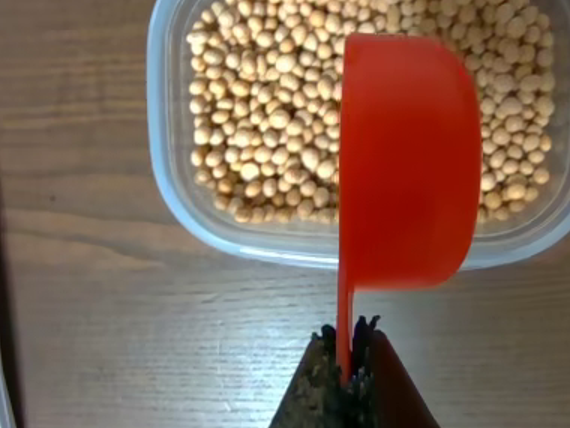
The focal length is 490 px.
Is the gap between the camera and the red scoop near (407, 156) smaller than 16 cm?
Yep.
Is the gap between the camera and point (128, 332) smaller than 10 cm?
Nope.
Is the gap between the camera and point (548, 3) smaller than 40 cm?
Yep.
Is the gap between the camera and point (39, 173) smaller than 20 cm?
Nope.
Is the gap between the camera and point (539, 192) smaller than 30 cm?
Yep.
